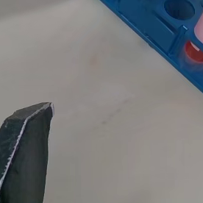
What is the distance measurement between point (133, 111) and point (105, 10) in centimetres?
11.5

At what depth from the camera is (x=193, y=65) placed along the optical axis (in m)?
0.26

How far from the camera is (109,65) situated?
269 millimetres

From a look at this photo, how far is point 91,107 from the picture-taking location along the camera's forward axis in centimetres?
24.7

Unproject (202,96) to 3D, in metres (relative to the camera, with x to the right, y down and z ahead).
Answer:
(0.094, -0.005, 0.269)

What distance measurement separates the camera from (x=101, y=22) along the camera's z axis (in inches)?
11.42

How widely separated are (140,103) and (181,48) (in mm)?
62

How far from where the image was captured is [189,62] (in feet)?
0.85

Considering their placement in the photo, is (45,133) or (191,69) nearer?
(45,133)

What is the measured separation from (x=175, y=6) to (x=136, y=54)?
0.06 meters

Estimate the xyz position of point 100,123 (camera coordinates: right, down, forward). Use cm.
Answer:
(-0.1, 1.8, 24.2)

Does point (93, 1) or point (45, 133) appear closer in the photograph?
point (45, 133)

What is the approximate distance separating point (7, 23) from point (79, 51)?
7.4 cm

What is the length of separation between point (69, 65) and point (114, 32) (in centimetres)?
6.1

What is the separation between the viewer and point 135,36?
0.943 ft

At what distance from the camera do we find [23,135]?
0.244ft

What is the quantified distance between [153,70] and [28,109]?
198 mm

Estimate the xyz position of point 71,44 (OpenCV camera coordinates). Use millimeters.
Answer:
(-28, -54, 273)

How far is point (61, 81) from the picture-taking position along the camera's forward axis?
254 millimetres

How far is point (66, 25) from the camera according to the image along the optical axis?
28.2 cm
